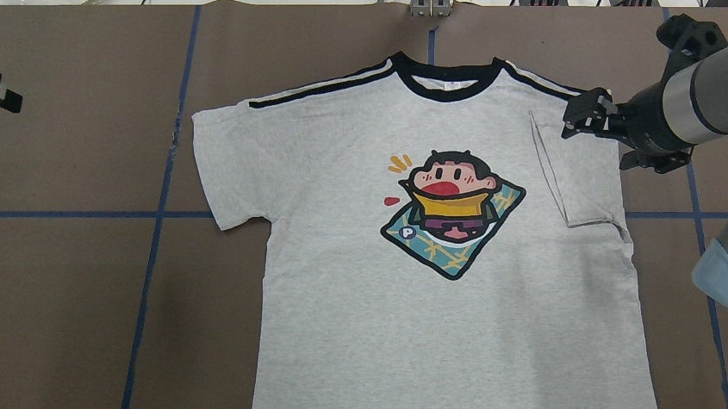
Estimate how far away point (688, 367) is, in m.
0.822
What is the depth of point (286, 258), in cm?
86.6
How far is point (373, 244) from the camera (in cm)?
87.1
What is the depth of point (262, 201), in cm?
89.5
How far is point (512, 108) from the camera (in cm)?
97.0
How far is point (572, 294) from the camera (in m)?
0.855
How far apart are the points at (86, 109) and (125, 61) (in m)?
0.104
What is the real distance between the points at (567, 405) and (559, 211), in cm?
28.9
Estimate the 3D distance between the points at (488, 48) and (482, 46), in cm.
1.2
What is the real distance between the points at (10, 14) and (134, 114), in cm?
32.4
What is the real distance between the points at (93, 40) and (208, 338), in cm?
58.6
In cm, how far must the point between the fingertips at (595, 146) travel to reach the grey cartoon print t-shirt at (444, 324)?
30.8
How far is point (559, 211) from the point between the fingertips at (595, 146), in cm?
14.4
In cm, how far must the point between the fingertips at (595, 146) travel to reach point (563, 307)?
22.4
